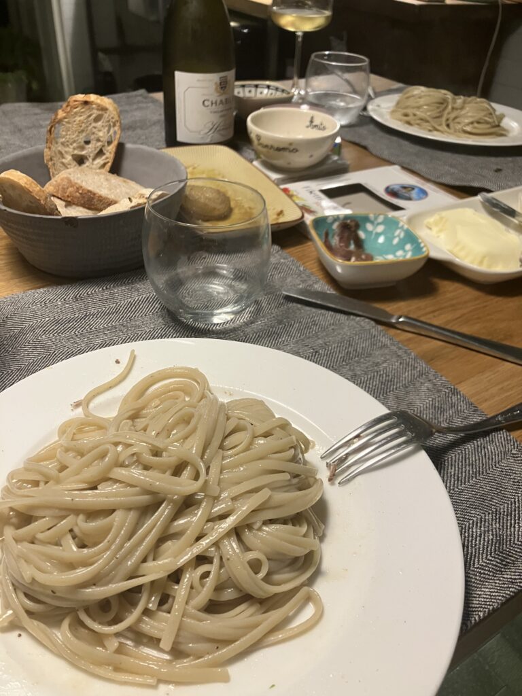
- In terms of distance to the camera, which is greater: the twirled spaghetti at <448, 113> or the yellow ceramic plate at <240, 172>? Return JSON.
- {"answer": "twirled spaghetti"}
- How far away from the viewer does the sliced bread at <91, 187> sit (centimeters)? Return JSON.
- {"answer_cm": 62.2}
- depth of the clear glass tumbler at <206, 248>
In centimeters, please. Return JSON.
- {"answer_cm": 55.3}
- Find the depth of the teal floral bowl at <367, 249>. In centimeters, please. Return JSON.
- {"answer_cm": 63.0}
